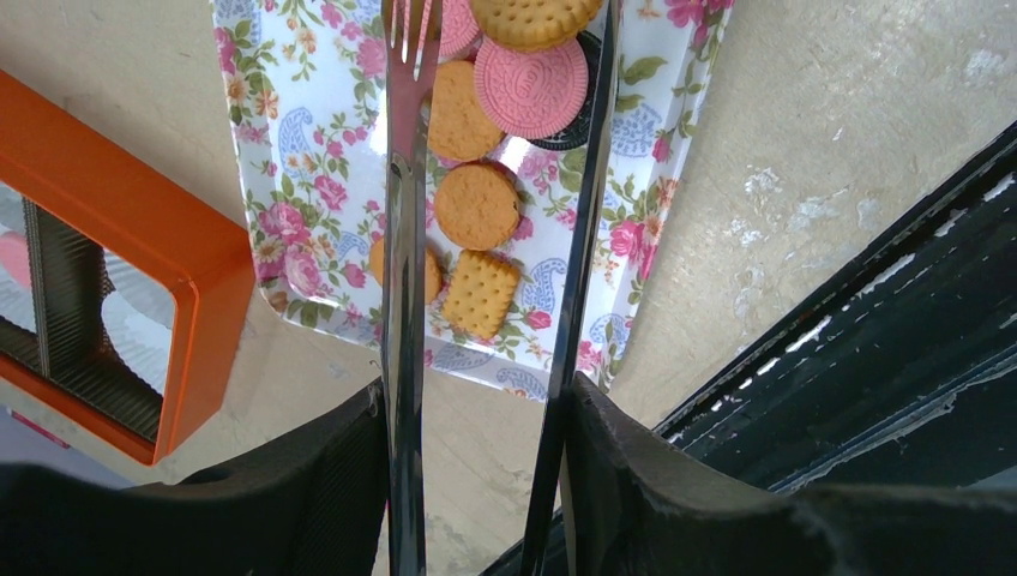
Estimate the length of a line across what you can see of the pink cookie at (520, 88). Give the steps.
Actual size ≈ 4.3 cm
Opposite edges: (476, 90), (585, 87)
Size in the image = √((585 - 476)² + (90 - 87)²) = 109 px
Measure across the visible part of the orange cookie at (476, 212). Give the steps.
Actual size ≈ 4.1 cm
Opposite edges: (476, 165), (476, 250)
Size in the image = 250 - 165 = 85 px
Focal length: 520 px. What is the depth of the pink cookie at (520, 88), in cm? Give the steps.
Depth = focal length · actual size / size in the image = 520 · 4.3 / 109 = 20.5 cm
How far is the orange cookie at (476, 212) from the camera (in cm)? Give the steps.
Depth = focal length · actual size / size in the image = 520 · 4.1 / 85 = 25.1 cm
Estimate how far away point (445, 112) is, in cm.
22.3
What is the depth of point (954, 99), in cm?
17.9
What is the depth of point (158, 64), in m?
0.265
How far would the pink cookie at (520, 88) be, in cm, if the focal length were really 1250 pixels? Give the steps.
Depth = focal length · actual size / size in the image = 1250 · 4.3 / 109 = 49.3 cm
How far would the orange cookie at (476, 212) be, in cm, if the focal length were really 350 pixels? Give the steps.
Depth = focal length · actual size / size in the image = 350 · 4.1 / 85 = 16.9 cm
